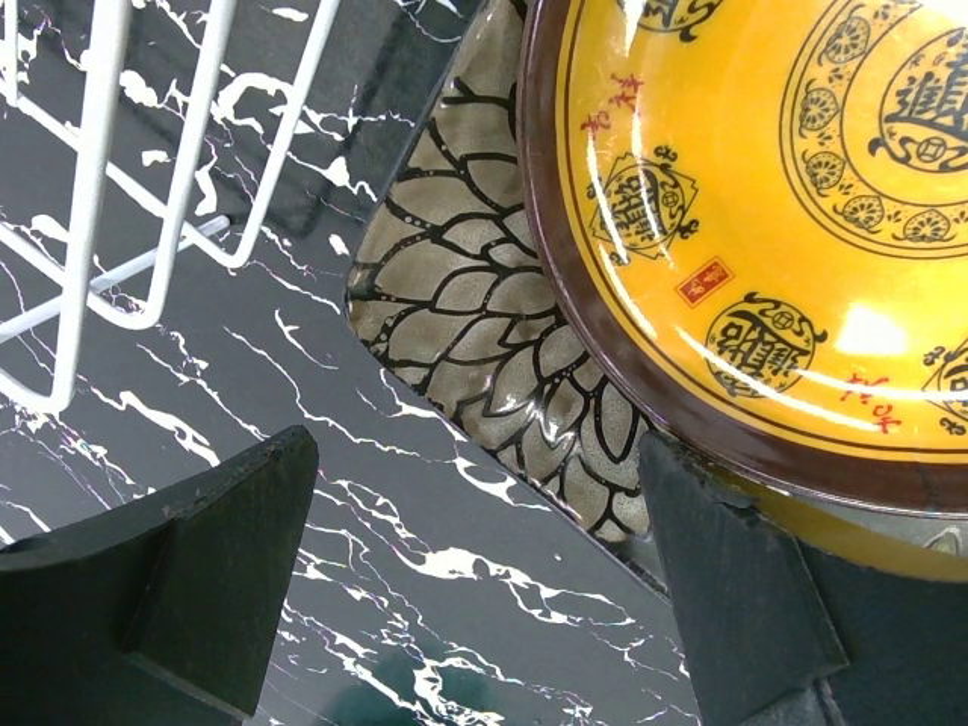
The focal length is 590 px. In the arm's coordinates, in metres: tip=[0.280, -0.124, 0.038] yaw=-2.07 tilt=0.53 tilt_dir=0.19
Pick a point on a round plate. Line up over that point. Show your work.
Round plate: pixel (744, 167)
Where the gripper would land: (482, 439)
Offset right in the picture ≈ 0.050 m
Offset up in the picture ≈ 0.068 m
Picture right, in the arm's axes = (cos(yaw), sin(yaw)) = (cos(-2.07), sin(-2.07)) = (-0.479, -0.878)
Picture up, in the arm's axes = (-sin(yaw), cos(yaw)) = (0.878, -0.479)
Move = offset right × picture right + offset up × picture up = 0.050 × (-0.479, -0.878) + 0.068 × (0.878, -0.479) = (0.036, -0.076) m
Target = tip + move = (0.280, -0.124) + (0.036, -0.076) = (0.316, -0.200) m
Length of the move = √(0.036² + (-0.076)²) = 0.084 m
Lined up already (within 0.02 m)? 0.084 ≥ 0.02, so no
